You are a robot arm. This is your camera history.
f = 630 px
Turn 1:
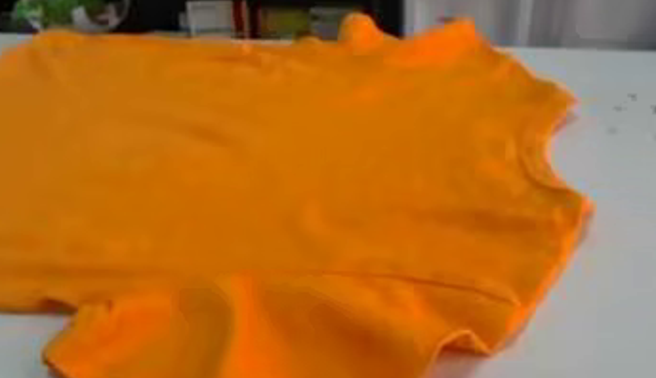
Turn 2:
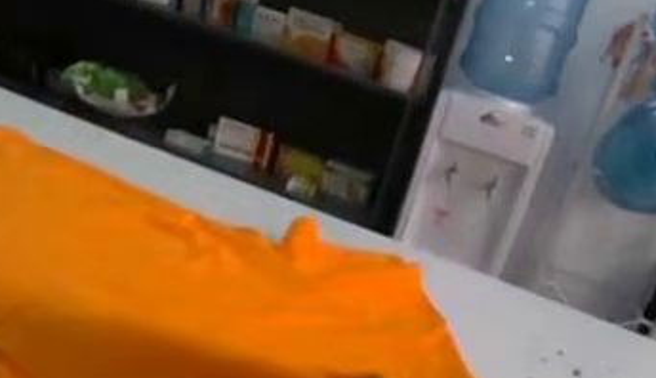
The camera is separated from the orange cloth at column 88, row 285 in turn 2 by 44.0 centimeters.
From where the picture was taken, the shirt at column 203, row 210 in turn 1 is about 37.2 centimeters away.
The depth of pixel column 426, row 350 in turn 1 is 23.5 centimeters.
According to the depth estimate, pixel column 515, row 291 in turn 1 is 28.4 centimeters from the camera.
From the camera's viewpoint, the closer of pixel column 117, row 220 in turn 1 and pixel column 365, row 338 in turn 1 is pixel column 365, row 338 in turn 1.
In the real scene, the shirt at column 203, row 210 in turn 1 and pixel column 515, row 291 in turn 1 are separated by 18.6 centimeters, point to point.
